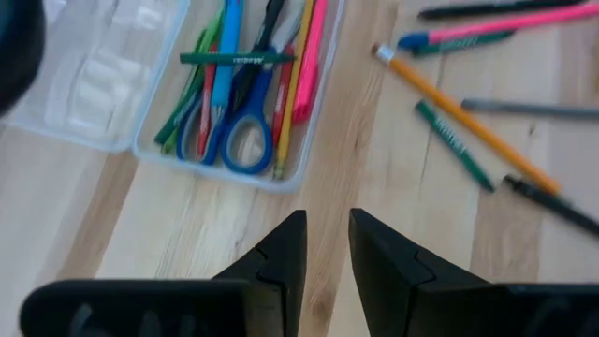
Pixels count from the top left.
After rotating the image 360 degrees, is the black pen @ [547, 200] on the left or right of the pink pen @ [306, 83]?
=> right
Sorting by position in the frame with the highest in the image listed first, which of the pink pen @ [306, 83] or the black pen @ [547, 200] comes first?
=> the pink pen
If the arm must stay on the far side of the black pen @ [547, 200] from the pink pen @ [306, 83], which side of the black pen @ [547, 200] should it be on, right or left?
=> right
